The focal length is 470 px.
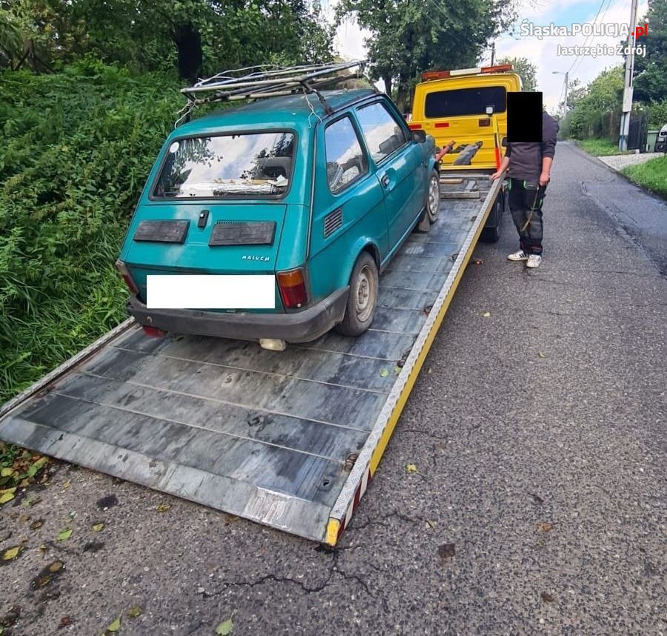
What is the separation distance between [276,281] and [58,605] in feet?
6.39

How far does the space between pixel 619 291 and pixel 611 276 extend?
0.46 meters

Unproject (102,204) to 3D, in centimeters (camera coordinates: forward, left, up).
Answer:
(534, 262, 129)

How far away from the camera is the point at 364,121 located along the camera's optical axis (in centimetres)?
396

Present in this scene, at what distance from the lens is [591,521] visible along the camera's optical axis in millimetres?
2398

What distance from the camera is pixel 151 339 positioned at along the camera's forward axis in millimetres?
3830

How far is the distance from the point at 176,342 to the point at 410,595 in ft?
8.25

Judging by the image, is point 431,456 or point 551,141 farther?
point 551,141

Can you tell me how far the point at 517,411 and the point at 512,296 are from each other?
2058 mm

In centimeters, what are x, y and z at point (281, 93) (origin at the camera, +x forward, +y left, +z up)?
(371, 41, 178)

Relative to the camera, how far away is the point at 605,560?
2.20 metres

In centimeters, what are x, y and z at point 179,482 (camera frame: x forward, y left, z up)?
(256, 84, -90)

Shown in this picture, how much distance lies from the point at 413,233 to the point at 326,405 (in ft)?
9.17

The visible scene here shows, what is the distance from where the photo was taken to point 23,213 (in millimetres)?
4703

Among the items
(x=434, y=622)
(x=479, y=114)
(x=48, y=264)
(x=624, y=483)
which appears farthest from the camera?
(x=479, y=114)

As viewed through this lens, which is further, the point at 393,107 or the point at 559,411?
the point at 393,107

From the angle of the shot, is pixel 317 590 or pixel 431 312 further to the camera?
pixel 431 312

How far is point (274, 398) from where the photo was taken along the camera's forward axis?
9.98 feet

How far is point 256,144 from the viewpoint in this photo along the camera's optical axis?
10.7 feet

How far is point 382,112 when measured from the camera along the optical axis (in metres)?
4.45

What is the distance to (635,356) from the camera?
373cm

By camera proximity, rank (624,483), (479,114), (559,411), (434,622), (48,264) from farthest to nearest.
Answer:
(479,114), (48,264), (559,411), (624,483), (434,622)

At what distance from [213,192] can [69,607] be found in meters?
2.49
